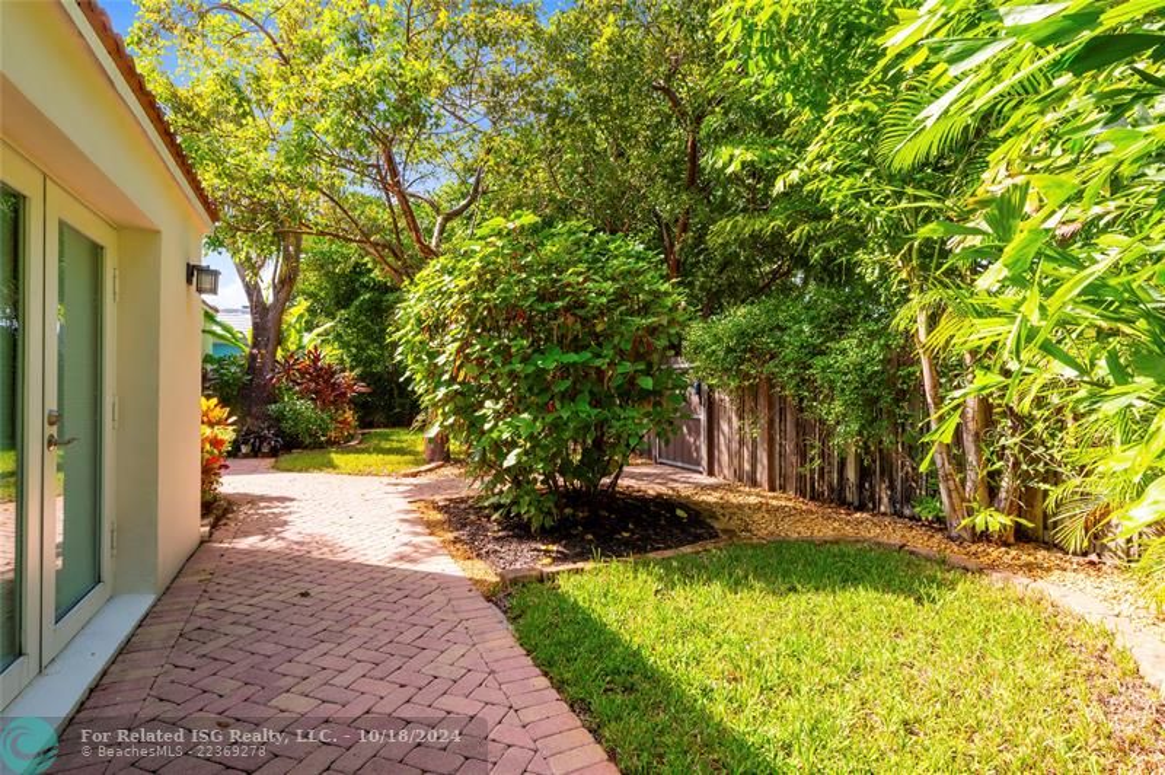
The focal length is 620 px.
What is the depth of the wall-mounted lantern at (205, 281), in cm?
488.3
